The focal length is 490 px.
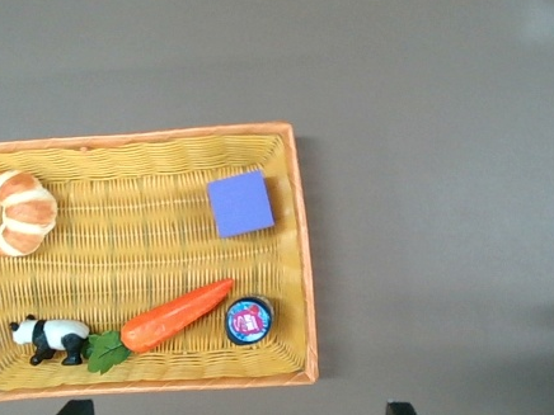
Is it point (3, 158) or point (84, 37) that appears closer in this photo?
point (3, 158)

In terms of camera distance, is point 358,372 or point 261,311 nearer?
point 261,311

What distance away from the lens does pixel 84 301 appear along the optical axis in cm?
58.0

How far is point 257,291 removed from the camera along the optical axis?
22.64 inches

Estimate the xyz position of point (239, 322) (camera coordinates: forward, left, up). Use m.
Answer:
(0.493, 0.038, -0.118)

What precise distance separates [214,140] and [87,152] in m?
0.143

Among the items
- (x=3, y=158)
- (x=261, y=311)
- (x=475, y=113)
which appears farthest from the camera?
(x=475, y=113)

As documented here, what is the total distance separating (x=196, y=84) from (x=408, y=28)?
0.861ft

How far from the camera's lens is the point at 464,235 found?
583 mm

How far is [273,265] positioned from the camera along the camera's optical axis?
0.575 metres

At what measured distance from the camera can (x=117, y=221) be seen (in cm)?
58.8

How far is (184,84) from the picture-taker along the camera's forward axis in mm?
603

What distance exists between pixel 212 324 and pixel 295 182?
0.196m

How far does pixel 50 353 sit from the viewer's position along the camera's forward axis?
1.822 feet

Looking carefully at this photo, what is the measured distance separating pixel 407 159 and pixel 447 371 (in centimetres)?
25.6

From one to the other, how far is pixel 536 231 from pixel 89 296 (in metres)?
0.538

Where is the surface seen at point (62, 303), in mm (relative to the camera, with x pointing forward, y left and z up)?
(580, 258, -116)

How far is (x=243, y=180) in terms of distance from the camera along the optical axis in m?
0.527

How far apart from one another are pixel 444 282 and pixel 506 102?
0.227 meters

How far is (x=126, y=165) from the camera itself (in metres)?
0.572

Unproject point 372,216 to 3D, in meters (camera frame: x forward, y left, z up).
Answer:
(0.586, -0.113, -0.011)

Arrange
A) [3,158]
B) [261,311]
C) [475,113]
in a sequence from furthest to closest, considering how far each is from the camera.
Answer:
[475,113]
[3,158]
[261,311]

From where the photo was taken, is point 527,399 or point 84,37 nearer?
point 527,399
